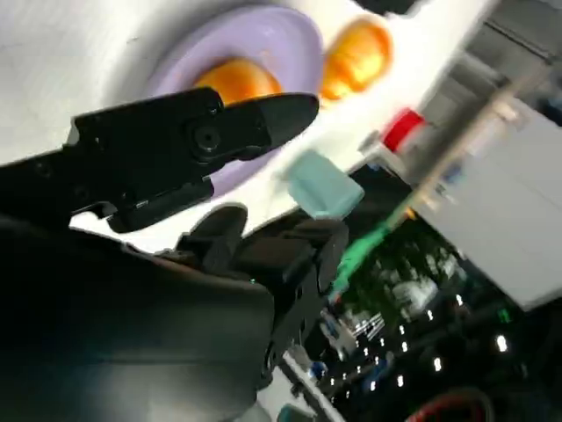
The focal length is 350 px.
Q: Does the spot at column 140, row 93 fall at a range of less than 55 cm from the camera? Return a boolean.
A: True
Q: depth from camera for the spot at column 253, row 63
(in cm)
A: Around 26.2 cm.
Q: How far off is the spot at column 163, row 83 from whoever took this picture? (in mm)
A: Approximately 221 mm.
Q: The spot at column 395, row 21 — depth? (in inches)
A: It's about 16.7 in away.
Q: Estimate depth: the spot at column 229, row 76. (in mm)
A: It's 248 mm away.
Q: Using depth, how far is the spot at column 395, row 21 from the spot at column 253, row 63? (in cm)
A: 26.2 cm
